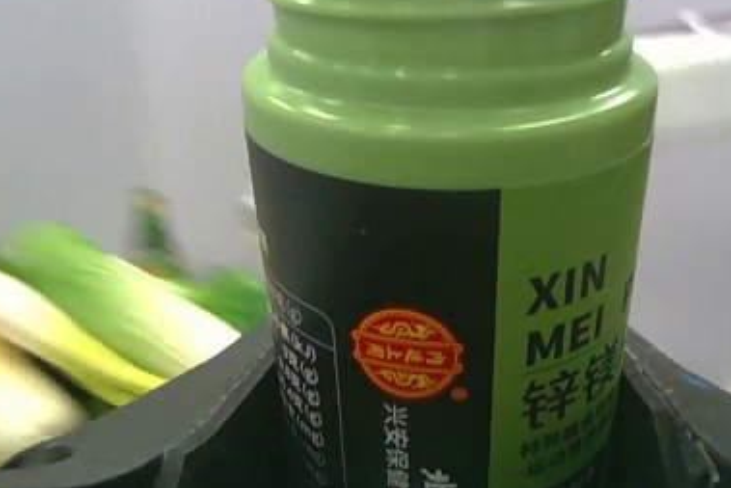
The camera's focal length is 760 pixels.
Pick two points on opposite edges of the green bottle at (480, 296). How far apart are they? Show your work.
Real size ≈ 4.3 cm
Endpoints: (270, 296), (629, 296)
Apparent size = 629 - 270 = 359 px
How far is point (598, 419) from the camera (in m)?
0.097
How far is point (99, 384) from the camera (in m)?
0.588
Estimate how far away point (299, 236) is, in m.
0.082
